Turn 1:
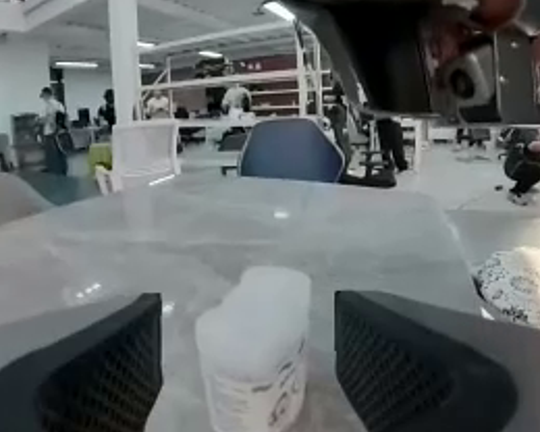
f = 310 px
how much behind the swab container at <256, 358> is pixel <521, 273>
0.6 meters

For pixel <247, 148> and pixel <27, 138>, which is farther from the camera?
pixel <27, 138>

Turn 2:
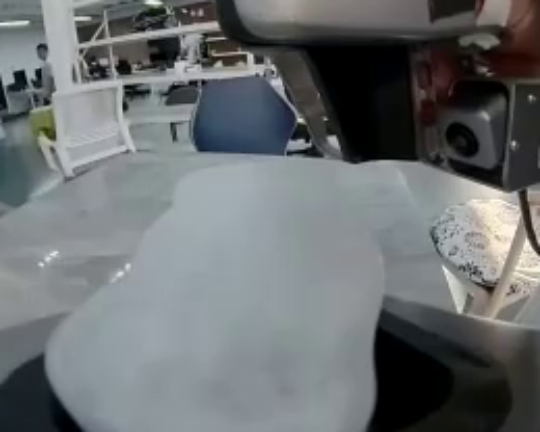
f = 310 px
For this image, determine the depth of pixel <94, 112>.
1.7 meters

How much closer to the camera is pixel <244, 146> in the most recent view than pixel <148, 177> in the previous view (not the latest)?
0.8 meters

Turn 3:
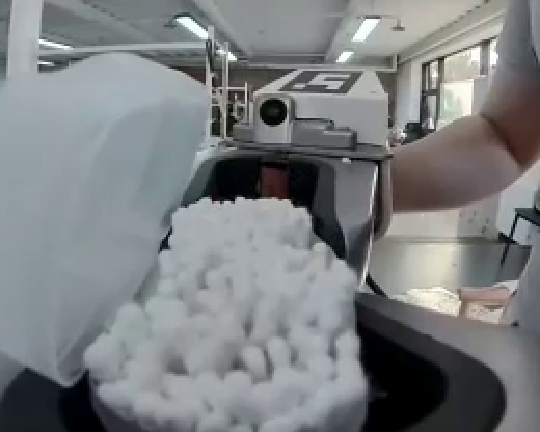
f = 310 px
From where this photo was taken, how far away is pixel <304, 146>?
0.2 meters

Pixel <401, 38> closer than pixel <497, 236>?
nope

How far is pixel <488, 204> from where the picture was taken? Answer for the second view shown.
1.0 meters

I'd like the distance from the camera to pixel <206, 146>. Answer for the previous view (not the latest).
1.2 meters

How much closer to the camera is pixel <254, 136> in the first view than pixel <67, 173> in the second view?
0.4 meters

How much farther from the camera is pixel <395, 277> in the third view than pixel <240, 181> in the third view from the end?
1.5 meters

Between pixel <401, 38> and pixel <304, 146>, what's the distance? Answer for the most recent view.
6.0 meters

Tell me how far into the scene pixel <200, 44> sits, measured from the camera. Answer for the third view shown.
2.3 meters

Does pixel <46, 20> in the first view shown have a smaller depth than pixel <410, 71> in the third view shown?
yep

